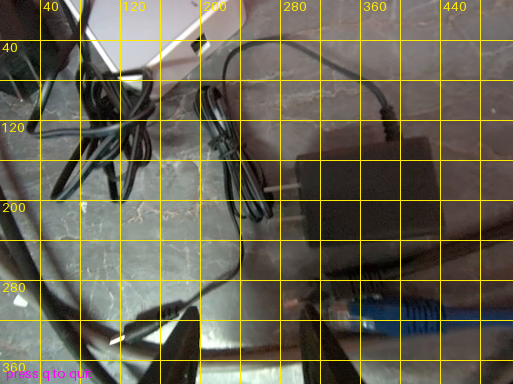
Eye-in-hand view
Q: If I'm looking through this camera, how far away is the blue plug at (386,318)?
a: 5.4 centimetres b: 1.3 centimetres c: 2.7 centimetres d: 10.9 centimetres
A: d
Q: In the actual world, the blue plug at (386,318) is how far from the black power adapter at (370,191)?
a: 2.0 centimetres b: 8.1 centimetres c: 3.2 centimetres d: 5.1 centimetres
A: d
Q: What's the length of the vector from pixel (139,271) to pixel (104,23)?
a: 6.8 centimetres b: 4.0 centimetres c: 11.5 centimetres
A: c
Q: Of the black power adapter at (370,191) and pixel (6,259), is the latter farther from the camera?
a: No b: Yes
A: b
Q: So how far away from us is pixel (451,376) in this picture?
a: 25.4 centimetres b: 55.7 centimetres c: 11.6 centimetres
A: c
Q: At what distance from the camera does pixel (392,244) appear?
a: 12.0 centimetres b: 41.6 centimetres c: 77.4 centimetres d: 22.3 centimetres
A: a
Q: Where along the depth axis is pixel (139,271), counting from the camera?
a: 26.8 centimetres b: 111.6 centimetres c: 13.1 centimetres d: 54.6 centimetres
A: c
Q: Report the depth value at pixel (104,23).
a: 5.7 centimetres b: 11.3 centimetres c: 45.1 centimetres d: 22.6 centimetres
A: b
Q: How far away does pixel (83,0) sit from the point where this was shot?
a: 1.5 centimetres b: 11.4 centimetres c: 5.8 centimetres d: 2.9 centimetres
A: b
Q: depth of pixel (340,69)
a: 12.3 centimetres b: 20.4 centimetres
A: a
